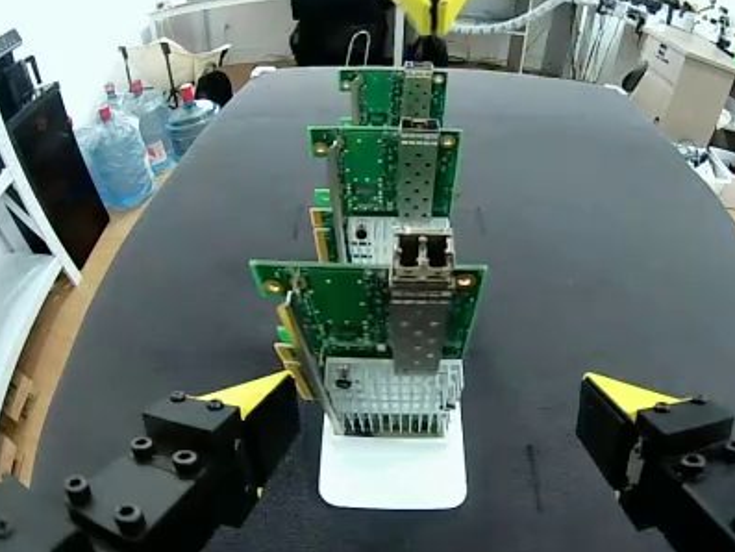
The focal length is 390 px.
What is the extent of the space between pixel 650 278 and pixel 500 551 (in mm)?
256

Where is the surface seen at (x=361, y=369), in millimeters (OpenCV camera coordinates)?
(-3, 33, 134)

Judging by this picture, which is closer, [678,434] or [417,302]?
[678,434]

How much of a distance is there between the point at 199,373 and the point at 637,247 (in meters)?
0.38

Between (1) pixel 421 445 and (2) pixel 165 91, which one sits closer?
(1) pixel 421 445

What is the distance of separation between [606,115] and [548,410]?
0.50m

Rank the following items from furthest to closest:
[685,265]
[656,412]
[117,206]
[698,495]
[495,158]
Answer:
[117,206]
[495,158]
[685,265]
[656,412]
[698,495]

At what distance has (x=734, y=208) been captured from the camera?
139.8cm

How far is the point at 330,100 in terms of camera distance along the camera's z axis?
51.6cm

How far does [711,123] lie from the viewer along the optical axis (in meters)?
1.32

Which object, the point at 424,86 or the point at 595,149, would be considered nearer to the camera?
the point at 424,86

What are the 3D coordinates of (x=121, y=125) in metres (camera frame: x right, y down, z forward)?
(-1.151, -0.624, 1.413)

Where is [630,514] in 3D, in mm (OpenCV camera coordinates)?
(58, 59, 64)

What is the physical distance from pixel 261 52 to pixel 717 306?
3.34 metres

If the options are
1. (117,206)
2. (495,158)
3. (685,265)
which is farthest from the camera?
(117,206)

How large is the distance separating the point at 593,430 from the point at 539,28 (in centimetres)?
294.1

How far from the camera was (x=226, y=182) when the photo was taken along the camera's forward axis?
39.3 centimetres

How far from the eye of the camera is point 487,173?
382 millimetres

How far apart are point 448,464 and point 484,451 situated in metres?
0.02

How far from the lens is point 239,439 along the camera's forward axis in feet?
0.25

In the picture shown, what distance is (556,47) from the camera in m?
2.22

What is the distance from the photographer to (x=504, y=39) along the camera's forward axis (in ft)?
7.64

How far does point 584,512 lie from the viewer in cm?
16.8
